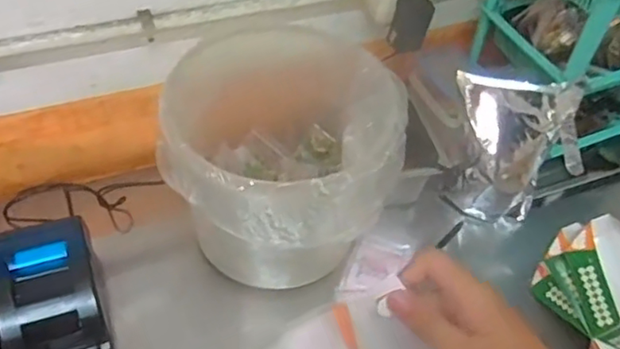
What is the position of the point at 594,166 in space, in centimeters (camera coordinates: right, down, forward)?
(44.2, -1.2, 92.9)

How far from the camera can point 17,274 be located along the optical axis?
0.678 metres

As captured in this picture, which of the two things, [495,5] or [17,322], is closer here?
[17,322]

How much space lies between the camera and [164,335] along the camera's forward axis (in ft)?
2.790

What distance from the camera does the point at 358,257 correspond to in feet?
2.595

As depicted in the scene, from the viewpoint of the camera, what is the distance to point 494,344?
0.387m

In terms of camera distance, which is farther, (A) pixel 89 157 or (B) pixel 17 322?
(A) pixel 89 157

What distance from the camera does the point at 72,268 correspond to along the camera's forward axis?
69.8 cm

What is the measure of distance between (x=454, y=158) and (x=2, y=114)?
0.604 metres

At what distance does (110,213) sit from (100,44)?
0.852 ft

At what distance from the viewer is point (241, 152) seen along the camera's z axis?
0.844 meters

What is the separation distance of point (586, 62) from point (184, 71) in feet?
1.594

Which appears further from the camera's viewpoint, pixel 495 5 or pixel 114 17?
pixel 495 5

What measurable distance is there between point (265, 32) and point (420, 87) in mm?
249

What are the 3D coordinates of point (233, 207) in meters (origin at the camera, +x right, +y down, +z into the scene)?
(-0.079, 0.034, 0.611)

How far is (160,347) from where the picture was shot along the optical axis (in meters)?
0.847

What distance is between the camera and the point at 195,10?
723 millimetres

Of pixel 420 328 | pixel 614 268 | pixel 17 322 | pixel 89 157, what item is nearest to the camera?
pixel 420 328

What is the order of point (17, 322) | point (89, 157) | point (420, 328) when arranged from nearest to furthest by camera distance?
point (420, 328), point (17, 322), point (89, 157)

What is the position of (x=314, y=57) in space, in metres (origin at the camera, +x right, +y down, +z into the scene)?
(0.006, -0.149, 0.762)

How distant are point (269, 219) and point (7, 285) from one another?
310mm

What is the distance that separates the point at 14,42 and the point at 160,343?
44.6 cm

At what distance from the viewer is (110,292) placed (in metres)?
0.833
